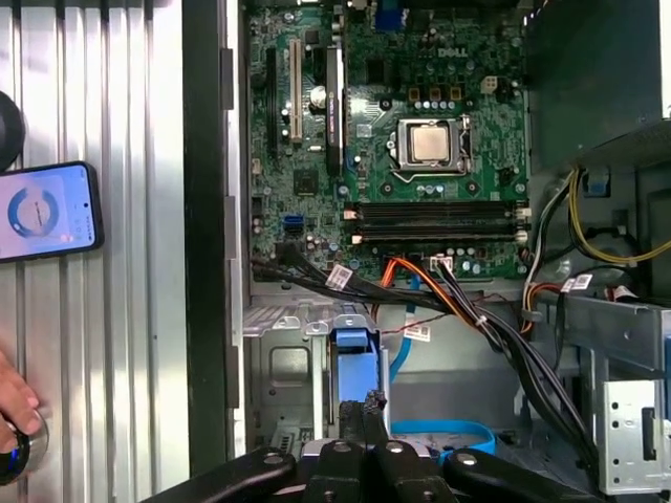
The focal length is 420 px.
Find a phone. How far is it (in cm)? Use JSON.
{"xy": [48, 210], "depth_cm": 36.1}
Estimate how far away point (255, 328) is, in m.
0.23
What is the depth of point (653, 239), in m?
0.36
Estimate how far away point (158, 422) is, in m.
0.38
